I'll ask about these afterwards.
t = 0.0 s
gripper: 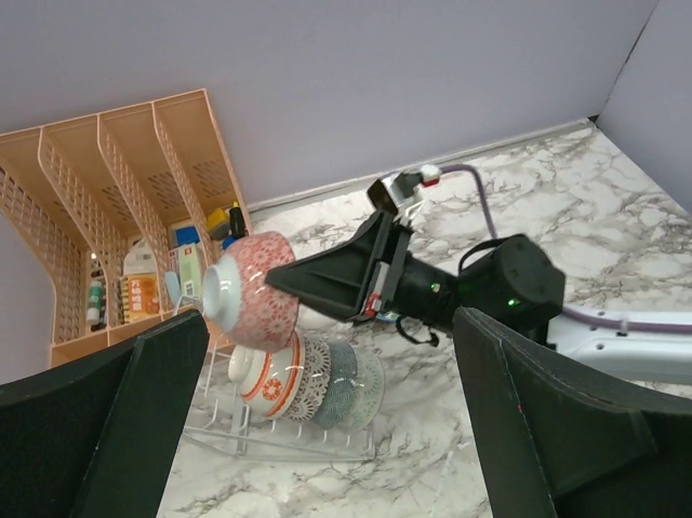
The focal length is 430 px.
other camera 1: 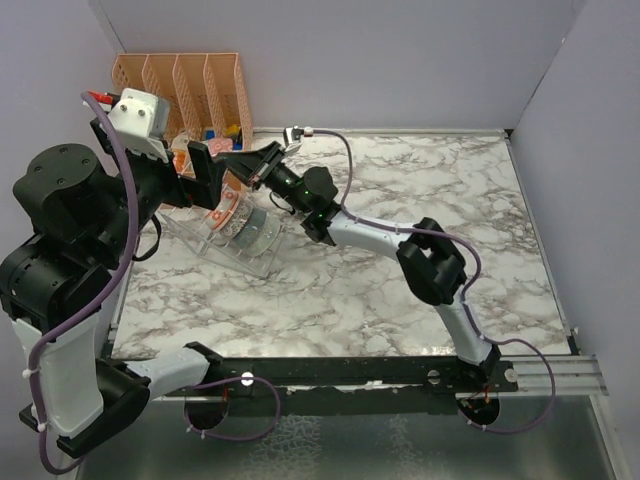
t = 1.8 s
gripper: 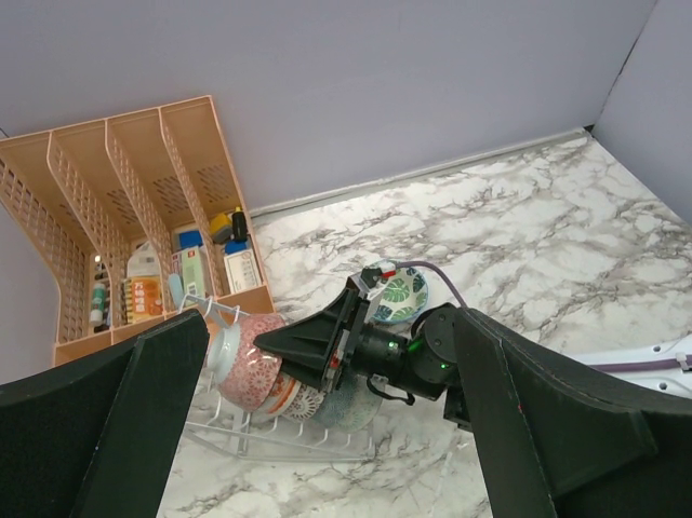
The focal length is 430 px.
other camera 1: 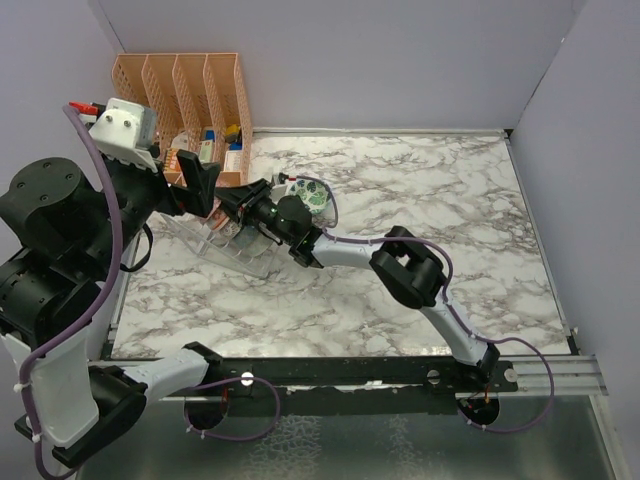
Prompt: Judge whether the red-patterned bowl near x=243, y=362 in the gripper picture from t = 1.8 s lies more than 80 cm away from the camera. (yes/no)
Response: No.

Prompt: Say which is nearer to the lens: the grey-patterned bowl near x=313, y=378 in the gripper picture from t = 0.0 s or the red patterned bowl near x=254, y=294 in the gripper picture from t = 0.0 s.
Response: Should be the red patterned bowl.

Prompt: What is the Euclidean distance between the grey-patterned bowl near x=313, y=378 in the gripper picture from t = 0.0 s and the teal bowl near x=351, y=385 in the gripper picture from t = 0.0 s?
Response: I'd say 5.2 cm.

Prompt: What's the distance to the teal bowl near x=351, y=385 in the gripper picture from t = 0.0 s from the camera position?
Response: The depth is 51.1 cm.

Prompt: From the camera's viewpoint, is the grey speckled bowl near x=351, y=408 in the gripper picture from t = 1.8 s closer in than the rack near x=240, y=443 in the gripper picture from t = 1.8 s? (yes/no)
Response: Yes.

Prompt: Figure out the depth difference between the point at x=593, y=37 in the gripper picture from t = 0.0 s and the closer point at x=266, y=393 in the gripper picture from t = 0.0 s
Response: It's 36.1 cm deeper.

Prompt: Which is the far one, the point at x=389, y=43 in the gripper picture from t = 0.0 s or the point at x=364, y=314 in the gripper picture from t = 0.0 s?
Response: I'd go with the point at x=389, y=43 in the gripper picture from t = 0.0 s.

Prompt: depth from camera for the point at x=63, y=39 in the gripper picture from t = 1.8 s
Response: Maybe 56.6 cm.

